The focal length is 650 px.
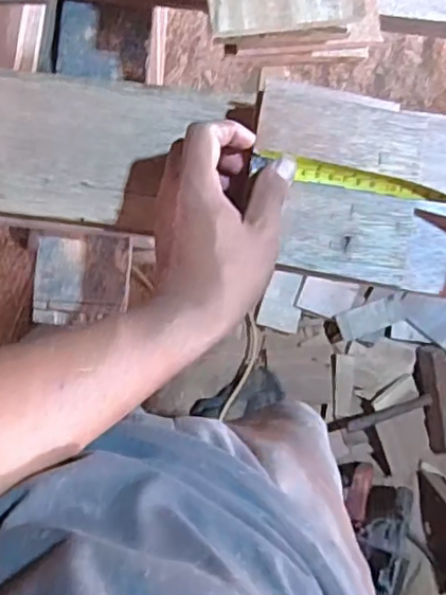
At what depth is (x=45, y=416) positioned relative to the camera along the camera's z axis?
0.341m

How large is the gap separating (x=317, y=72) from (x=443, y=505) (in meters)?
0.854

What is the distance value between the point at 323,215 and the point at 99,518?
25.1 cm

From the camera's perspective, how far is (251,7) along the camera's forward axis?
1.390 ft

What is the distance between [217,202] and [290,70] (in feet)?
3.223

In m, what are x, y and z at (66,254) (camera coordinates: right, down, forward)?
(-0.131, -0.036, 0.542)

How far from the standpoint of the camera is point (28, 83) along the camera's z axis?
49.0cm

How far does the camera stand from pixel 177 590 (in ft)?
0.897

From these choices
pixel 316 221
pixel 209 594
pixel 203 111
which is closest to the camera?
pixel 209 594

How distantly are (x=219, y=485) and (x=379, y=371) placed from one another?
0.937m

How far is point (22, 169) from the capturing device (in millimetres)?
496

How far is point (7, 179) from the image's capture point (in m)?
0.496

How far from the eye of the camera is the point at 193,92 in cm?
51.5

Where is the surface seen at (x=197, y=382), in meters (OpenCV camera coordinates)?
(-0.050, 0.161, 1.281)

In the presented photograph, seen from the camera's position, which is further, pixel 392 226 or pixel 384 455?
pixel 384 455

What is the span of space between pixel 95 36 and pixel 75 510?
0.388m

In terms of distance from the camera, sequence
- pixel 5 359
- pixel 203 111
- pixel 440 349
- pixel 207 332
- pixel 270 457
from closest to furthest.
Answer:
pixel 5 359
pixel 207 332
pixel 203 111
pixel 270 457
pixel 440 349

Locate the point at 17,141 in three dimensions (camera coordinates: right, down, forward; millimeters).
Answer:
(-159, -121, 493)

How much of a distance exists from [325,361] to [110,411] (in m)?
0.951

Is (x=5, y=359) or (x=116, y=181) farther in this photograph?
(x=116, y=181)

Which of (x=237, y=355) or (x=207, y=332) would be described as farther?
(x=237, y=355)

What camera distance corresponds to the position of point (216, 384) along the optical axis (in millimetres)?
1283

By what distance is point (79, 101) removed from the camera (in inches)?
19.60
